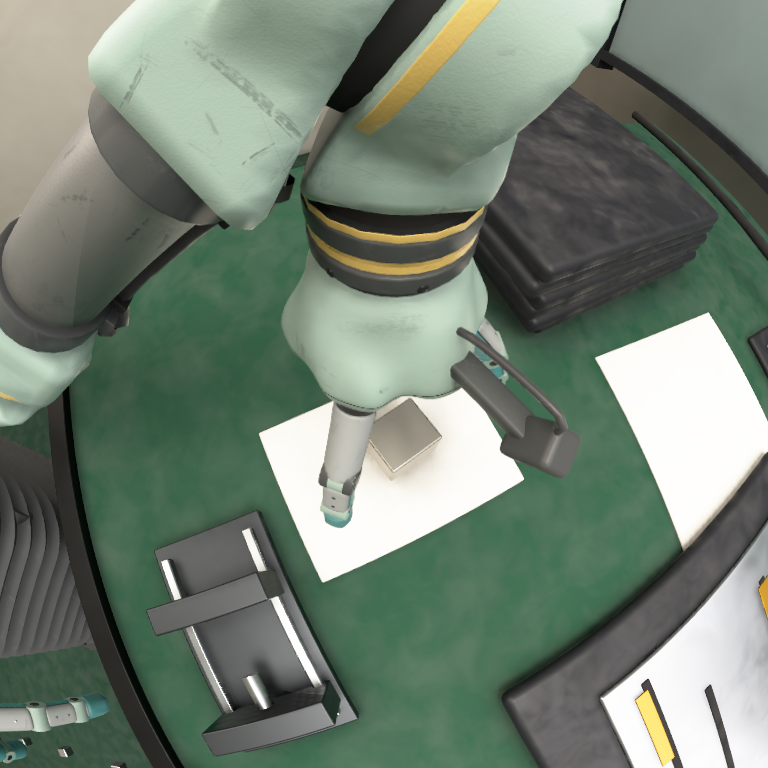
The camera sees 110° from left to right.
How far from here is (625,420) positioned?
0.406 metres

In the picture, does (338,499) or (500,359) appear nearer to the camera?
(500,359)

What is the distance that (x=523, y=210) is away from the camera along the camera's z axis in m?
0.338

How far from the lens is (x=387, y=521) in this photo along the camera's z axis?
355 millimetres

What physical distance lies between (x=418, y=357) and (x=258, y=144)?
9.5 cm

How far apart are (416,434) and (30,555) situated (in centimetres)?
55.9

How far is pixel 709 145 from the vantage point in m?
1.110

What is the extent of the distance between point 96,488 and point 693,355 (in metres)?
0.781

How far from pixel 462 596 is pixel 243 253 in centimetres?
48.1

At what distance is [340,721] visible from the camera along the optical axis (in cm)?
26.3

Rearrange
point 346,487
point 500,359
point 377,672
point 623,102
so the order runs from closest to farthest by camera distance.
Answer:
point 500,359 < point 346,487 < point 377,672 < point 623,102

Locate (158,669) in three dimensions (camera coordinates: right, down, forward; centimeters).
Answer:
(-22.4, 28.4, 28.0)

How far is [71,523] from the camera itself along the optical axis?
0.320m

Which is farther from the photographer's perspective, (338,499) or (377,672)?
(377,672)

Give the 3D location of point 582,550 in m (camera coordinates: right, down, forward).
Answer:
(0.202, 0.169, 0.346)

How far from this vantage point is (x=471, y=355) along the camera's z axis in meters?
0.153

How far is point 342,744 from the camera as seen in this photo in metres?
0.262

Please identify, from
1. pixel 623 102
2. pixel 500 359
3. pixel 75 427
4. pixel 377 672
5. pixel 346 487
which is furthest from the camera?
pixel 623 102

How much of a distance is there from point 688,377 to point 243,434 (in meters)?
0.561

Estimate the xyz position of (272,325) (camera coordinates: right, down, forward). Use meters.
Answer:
(-0.128, -0.067, 0.443)

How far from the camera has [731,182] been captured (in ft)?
3.613

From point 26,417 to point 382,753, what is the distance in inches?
15.31
